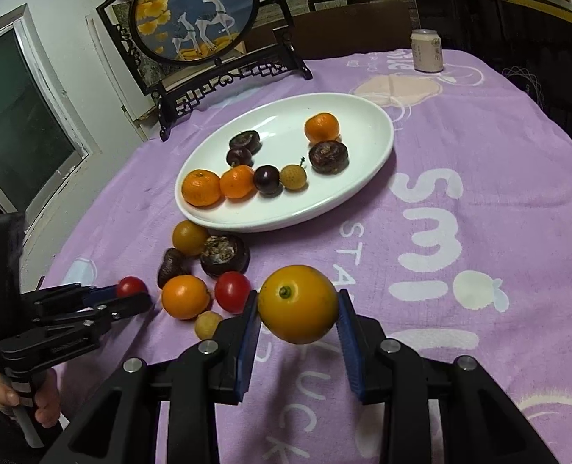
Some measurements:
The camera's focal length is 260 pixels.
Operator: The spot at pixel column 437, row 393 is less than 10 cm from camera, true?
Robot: Yes
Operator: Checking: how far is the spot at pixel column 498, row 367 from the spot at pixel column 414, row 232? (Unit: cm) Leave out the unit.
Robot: 12.1
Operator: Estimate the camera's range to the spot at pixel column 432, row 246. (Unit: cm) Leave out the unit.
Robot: 17.2
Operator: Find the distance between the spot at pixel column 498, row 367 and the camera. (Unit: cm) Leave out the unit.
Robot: 10.0
